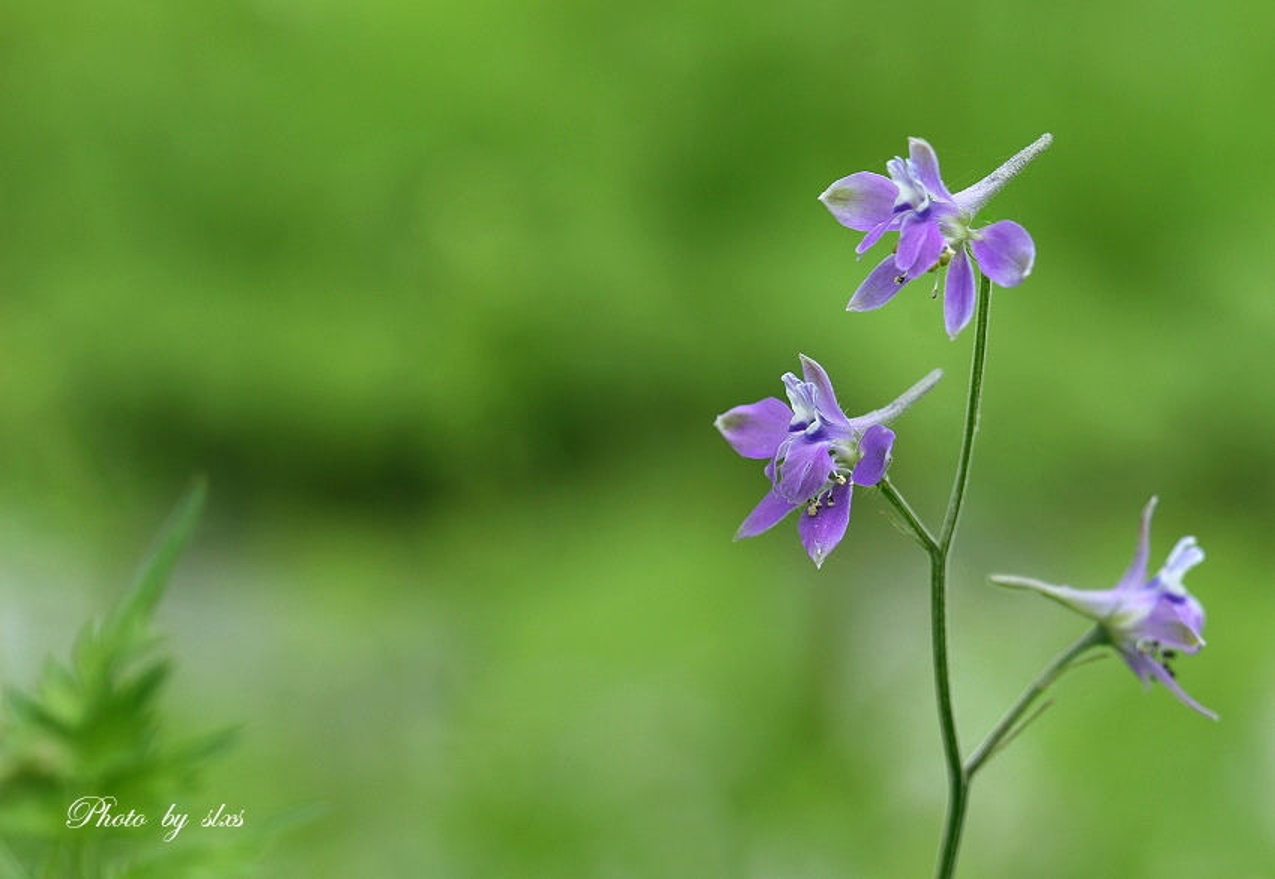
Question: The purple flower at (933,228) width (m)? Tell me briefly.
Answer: Roughly 0.030 m.

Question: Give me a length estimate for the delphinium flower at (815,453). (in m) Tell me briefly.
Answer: Maybe 0.035 m.

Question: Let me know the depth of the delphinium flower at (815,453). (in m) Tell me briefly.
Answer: 0.243 m, roughly.

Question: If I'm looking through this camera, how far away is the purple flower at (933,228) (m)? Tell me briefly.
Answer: Roughly 0.239 m.

